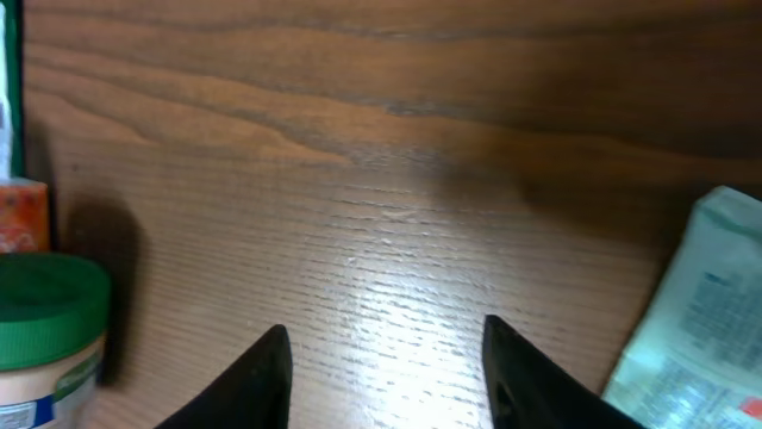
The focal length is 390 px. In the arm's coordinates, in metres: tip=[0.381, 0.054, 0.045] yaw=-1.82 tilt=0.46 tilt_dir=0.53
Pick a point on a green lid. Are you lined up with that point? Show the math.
Green lid: at (54, 285)
Going straight down, the gripper lands at: (427, 289)
Offset right in the picture ≈ -0.177 m
Offset up in the picture ≈ -0.010 m
Picture right, in the arm's axes = (cos(yaw), sin(yaw)) = (cos(-1.82), sin(-1.82)) = (-0.247, -0.969)
Picture up, in the arm's axes = (-sin(yaw), cos(yaw)) = (0.969, -0.247)
Move = offset right × picture right + offset up × picture up = -0.177 × (-0.247, -0.969) + (-0.010) × (0.969, -0.247) = (0.034, 0.174) m
New position = tip + move = (0.381, 0.054) + (0.034, 0.174) = (0.415, 0.228) m
Distance to move = √(0.034² + 0.174²) = 0.177 m
Lined up (within 0.02 m)? 0.177 ≥ 0.02, so no
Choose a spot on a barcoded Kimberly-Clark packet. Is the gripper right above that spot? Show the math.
Barcoded Kimberly-Clark packet: at (686, 379)
Going straight down, the gripper lands at: (427, 289)
Offset right in the picture ≈ 0.080 m
Offset up in the picture ≈ -0.015 m
Picture right, in the arm's axes = (cos(yaw), sin(yaw)) = (cos(-1.82), sin(-1.82)) = (-0.247, -0.969)
Picture up, in the arm's axes = (-sin(yaw), cos(yaw)) = (0.969, -0.247)
Move = offset right × picture right + offset up × picture up = 0.080 × (-0.247, -0.969) + (-0.015) × (0.969, -0.247) = (-0.034, -0.074) m
New position = tip + move = (0.381, 0.054) + (-0.034, -0.074) = (0.347, -0.020) m
Distance to move = √((-0.034)² + (-0.074)²) = 0.081 m
Lined up (within 0.02 m)? 0.081 ≥ 0.02, so no
